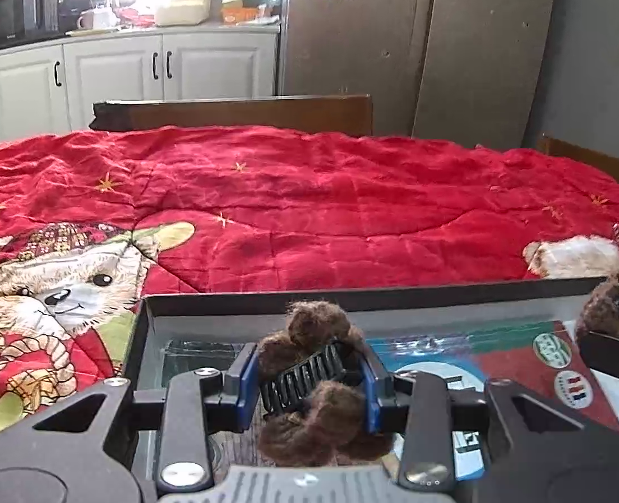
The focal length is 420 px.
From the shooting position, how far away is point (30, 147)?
0.423 meters

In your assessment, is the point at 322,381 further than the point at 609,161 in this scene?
No

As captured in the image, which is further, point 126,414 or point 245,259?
point 245,259

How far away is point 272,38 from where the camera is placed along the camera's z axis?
4.826ft

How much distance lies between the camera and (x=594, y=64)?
3.408 feet

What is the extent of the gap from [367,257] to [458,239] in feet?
0.288

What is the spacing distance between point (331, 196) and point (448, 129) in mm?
1136

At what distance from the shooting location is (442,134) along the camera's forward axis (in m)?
1.362

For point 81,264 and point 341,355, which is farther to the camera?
point 81,264

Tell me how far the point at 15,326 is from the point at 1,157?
0.309 meters

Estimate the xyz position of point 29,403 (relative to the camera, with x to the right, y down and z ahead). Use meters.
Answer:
(-0.153, 0.083, 0.180)

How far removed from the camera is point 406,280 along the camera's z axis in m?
0.299

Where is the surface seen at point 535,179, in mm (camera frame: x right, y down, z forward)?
(295, -95, 484)

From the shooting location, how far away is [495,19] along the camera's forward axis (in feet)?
3.747

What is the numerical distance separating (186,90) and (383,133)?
808 mm

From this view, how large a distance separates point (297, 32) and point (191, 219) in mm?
1033

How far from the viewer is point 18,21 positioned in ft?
4.165

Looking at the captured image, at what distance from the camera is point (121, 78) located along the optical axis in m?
1.482

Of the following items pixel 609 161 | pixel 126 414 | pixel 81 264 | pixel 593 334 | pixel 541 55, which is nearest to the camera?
pixel 126 414

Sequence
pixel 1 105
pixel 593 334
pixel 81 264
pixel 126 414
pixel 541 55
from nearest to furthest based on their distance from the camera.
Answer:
pixel 126 414
pixel 593 334
pixel 81 264
pixel 541 55
pixel 1 105

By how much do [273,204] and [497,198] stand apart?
0.245m

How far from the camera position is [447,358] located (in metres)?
0.230

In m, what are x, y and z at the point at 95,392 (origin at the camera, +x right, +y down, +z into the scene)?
(-0.050, 0.033, 0.084)
